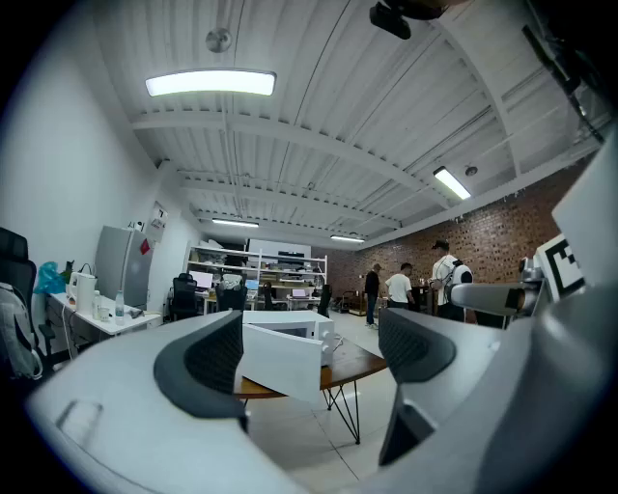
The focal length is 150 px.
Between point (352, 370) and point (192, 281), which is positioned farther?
point (192, 281)

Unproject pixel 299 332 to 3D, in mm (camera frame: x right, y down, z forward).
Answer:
(-52, 499, 735)

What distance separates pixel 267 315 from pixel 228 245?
5052 millimetres

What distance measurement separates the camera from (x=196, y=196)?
3.04 metres

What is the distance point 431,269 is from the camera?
3196 millimetres

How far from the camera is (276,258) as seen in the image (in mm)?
4620

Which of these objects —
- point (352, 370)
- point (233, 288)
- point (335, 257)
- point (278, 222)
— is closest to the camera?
point (352, 370)

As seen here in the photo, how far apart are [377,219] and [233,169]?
12.710ft

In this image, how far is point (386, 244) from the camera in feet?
15.51

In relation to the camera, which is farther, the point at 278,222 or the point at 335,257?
the point at 335,257

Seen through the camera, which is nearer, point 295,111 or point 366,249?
point 295,111

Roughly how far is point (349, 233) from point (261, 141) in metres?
4.28

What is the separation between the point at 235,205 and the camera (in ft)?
11.81

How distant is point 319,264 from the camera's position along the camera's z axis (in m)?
5.52

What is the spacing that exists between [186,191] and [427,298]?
6458 mm

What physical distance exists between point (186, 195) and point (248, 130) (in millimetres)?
2731

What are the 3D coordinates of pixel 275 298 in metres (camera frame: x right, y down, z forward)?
(-0.974, 1.627, 4.034)

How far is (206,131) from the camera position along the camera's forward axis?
1522 millimetres

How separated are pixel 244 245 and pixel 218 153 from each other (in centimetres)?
353.6

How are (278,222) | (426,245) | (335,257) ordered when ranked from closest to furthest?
(426,245)
(278,222)
(335,257)

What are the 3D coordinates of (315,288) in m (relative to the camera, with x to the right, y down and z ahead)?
(0.193, 1.426, 4.474)

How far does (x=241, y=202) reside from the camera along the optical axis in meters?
3.48

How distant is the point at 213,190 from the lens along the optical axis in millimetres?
2649
